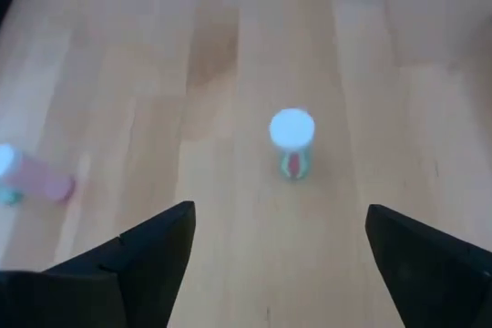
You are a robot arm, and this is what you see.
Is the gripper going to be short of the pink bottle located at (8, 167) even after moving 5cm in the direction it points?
yes
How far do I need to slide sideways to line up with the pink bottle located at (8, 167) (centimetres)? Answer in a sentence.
The sideways correction needed to align the end effector with the pink bottle located at (8, 167) is 17.4cm to the left.
